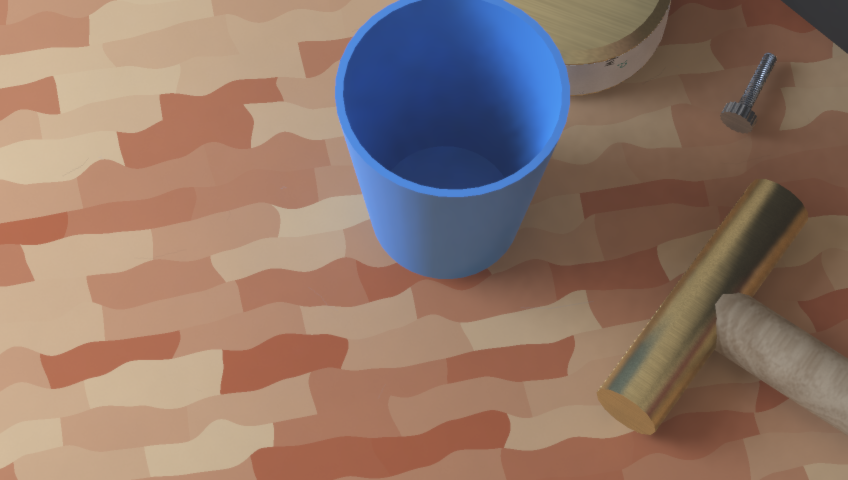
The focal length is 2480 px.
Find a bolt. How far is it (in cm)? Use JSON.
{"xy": [742, 110], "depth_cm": 100.1}
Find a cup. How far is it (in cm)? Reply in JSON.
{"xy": [450, 127], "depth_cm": 99.2}
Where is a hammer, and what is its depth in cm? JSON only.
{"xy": [730, 324], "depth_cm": 95.1}
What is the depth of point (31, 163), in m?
1.001
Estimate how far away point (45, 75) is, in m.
1.018
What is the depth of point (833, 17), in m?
1.009
